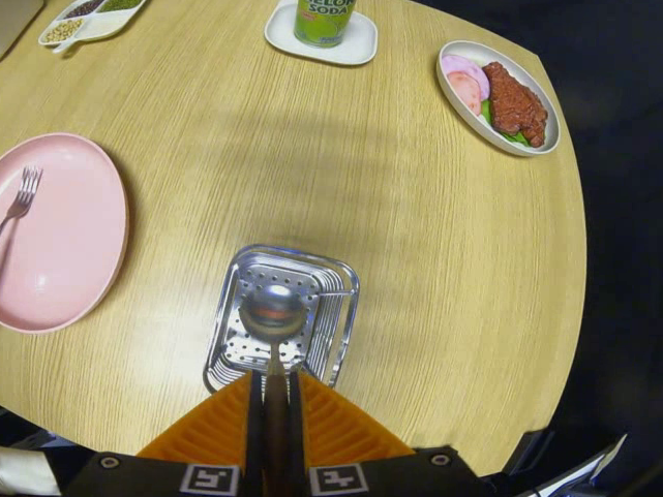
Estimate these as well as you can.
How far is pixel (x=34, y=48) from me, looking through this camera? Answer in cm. Approximately 25 cm.
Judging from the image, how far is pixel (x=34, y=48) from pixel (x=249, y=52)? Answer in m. Approximately 0.34 m.
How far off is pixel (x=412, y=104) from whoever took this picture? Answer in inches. Approximately 14 in.
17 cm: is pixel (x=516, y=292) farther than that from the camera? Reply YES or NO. YES.
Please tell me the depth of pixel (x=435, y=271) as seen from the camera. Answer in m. Approximately 0.30 m.
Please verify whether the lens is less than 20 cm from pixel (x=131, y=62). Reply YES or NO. NO.
